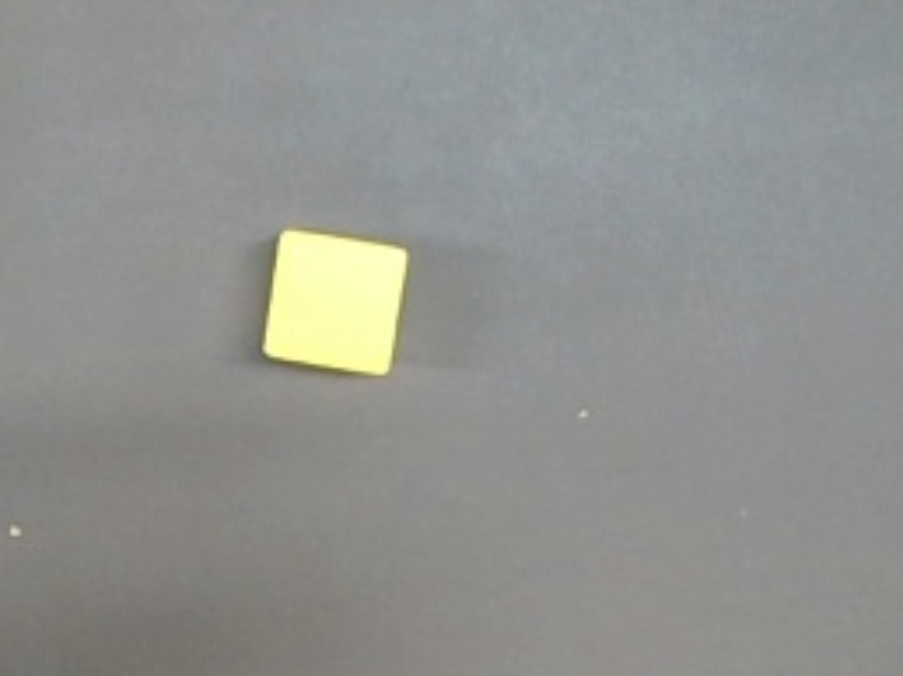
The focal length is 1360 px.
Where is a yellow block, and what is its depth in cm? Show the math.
Location: (334, 302)
Endpoints: (274, 292), (398, 313)
Size in the image = sqrt((398 - 274)**2 + (313 - 292)**2) = 126 px
Actual size ~ 4.9 cm
Depth = focal length * actual size / size in the image = 1360 * 4.9 / 126 = 52.9 cm
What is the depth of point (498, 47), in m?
0.548
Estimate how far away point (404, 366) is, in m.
0.569
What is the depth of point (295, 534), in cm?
58.0
